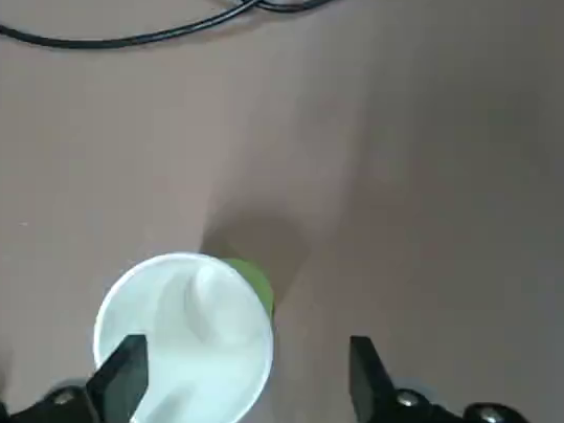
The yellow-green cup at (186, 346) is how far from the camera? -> About 22.0 centimeters
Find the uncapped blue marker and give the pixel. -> Not in the image
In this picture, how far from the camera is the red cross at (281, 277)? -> Can't see any red cross
